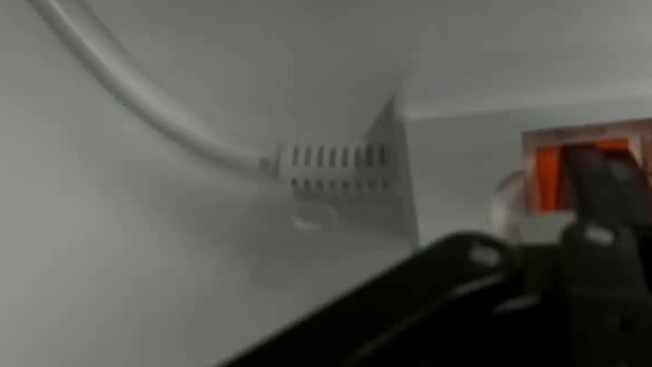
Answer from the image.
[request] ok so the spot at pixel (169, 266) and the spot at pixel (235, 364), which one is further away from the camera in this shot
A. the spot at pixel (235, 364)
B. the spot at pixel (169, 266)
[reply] B. the spot at pixel (169, 266)
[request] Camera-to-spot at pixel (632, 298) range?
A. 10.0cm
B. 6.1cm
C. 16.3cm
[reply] A. 10.0cm
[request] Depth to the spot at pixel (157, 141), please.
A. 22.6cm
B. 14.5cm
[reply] A. 22.6cm
